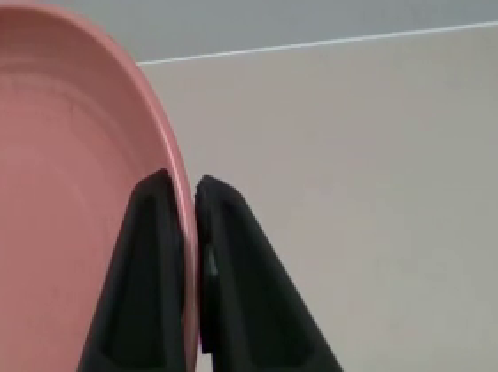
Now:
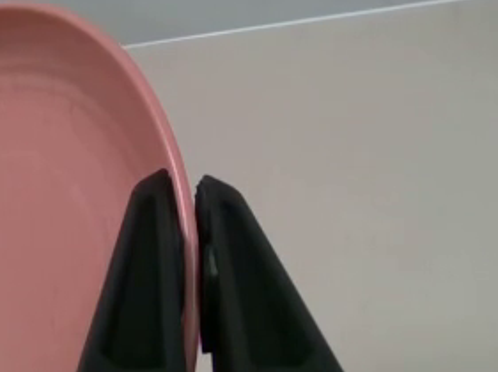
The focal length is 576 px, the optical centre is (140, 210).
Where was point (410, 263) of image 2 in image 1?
[433, 285]
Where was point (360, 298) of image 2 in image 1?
[383, 319]
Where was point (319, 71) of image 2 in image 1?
[345, 91]
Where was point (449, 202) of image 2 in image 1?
[473, 226]
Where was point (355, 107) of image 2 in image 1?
[380, 128]
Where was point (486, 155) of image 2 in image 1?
out of view
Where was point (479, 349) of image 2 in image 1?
out of view
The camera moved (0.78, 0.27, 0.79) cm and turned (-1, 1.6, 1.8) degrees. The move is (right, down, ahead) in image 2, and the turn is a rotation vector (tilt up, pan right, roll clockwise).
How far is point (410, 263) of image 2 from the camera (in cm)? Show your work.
In image 1: (433, 285)
Lens distortion: small
With the camera's turn undone = (433, 285) rotated by (1, -1.6, -1.8) degrees = (414, 265)
Parallax in x = 414 - 410 = 4 px, too small to triangulate
Estimated depth ≈ 38.9 cm
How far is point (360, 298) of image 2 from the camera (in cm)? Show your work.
In image 1: (383, 319)
Lens distortion: small
With the camera's turn undone = (383, 319) rotated by (1, -1.6, -1.8) degrees = (367, 300)
Parallax in x = 367 - 360 = 7 px, too small to triangulate
Estimated depth ≈ 38.1 cm
